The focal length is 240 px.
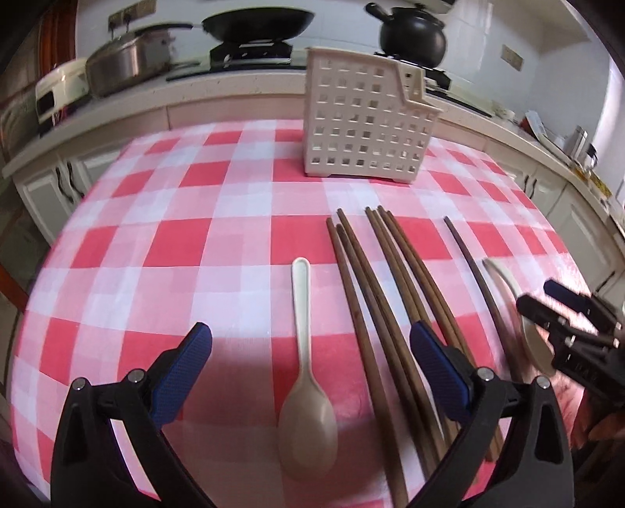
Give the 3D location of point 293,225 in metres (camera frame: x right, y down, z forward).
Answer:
(-0.016, -0.028, 0.213)

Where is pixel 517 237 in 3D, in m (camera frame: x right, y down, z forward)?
(0.286, -0.028, 0.245)

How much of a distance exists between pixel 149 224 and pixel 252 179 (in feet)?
0.405

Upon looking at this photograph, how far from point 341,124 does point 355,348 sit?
20.5 cm

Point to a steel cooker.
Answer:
(125, 63)

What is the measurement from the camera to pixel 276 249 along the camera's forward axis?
7.62 inches

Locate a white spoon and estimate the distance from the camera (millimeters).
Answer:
[307, 395], 108 millimeters

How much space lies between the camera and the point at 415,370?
0.438 ft

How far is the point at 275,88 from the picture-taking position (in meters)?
0.336

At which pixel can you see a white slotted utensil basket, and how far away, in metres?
[367, 121], 0.217 metres

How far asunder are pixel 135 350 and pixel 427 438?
0.199 metres

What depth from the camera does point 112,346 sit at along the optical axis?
12.2 centimetres

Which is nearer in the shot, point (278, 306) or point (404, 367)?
point (404, 367)

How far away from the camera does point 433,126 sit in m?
0.215

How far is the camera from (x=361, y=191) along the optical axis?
0.842 ft

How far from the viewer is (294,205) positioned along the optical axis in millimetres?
231

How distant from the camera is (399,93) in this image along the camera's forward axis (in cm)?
18.7

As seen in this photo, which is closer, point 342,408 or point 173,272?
point 342,408

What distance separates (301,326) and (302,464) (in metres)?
0.088

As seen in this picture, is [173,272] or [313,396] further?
[173,272]
